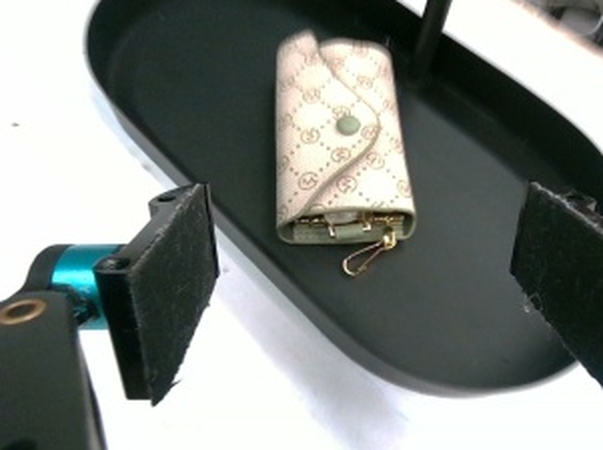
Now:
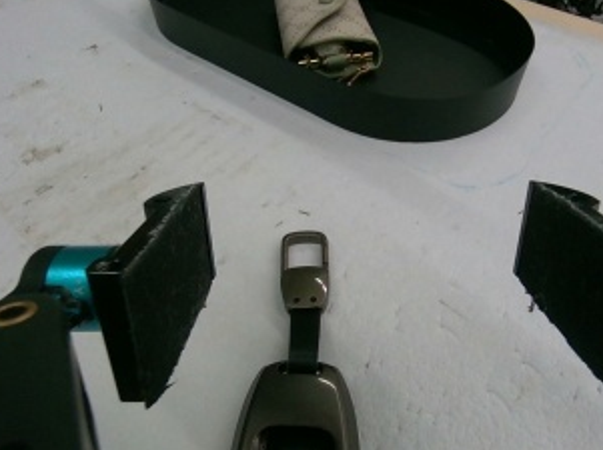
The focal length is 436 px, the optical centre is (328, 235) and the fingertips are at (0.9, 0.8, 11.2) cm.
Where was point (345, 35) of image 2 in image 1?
[368, 203]
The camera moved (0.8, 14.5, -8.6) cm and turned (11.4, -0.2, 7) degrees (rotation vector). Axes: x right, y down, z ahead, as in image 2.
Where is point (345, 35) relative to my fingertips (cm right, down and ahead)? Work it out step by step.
Match in image 1: (368, 203)
Lens distortion: small
With the camera's turn undone = (368, 203) rotated by (-11.4, 0.2, -7) degrees = (371, 285)
Shift in y = 285 - 35 = 250 px
Pixels from centre = 285 - 235 = 50 px
Depth = (focal length * move down - pixels from centre * move ahead) / shift = (436 * 14.5 - 50 * (-8.6)) / 250 = (6322 - (-430)) / 250 = 6752 / 250 = 27.0 cm
Right of the camera = (x - centre x) * depth / focal length = (345 - 328) * 27.0 / 436 = 1.1 cm
Down from the camera = (y - centre y) * depth / focal length = (35 - 235) * 27.0 / 436 = -12.4 cm
Offset = (right, down, depth) - fingertips = (1.1, -12.4, 27.0) - (0.9, 0.8, 11.2) = (0.2, -13.2, 15.8) cm
Is that point where the fingertips would close? no
